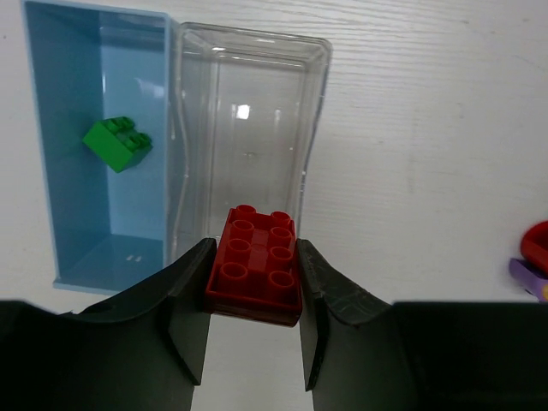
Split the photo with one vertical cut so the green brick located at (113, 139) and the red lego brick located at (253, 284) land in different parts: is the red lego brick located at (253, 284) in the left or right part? right
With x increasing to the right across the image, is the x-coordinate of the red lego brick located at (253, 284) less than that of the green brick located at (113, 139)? no
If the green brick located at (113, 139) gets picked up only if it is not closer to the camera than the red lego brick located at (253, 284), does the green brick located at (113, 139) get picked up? yes
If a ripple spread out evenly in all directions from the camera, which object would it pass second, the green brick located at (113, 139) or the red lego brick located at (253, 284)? the green brick
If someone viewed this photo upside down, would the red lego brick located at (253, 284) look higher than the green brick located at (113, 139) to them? yes
